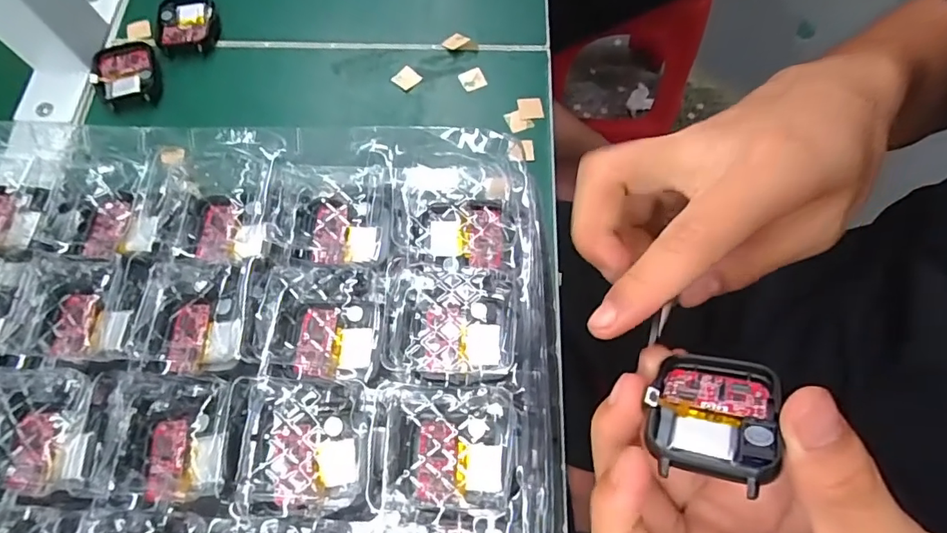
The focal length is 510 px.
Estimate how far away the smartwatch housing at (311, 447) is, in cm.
20.2
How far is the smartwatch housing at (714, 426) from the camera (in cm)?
16.0
